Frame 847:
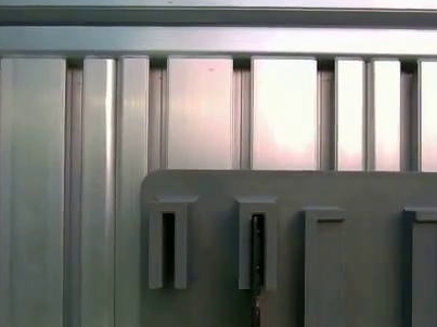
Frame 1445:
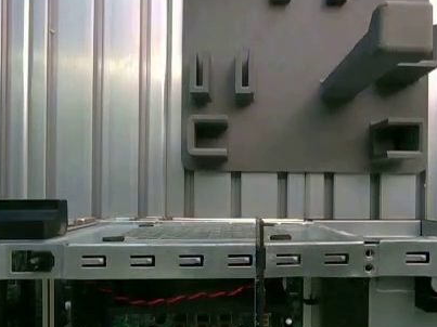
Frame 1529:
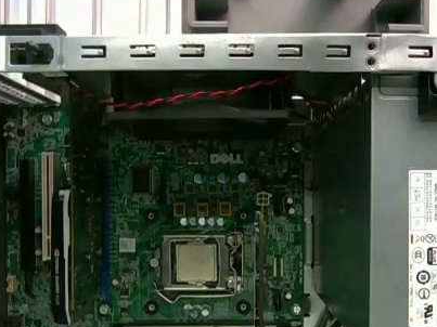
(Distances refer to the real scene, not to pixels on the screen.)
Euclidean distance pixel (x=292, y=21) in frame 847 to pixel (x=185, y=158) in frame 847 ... 82 millimeters
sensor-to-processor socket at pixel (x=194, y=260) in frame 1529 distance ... 341 millimeters
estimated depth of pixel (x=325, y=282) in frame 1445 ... 311 millimeters
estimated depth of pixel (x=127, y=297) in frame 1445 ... 207 millimeters
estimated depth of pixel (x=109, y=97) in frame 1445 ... 371 millimeters
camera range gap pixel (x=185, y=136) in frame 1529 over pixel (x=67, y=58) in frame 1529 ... 89 millimeters
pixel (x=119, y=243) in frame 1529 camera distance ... 349 millimeters
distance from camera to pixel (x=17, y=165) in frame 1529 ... 356 millimeters
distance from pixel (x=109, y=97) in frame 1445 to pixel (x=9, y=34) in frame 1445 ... 101 millimeters
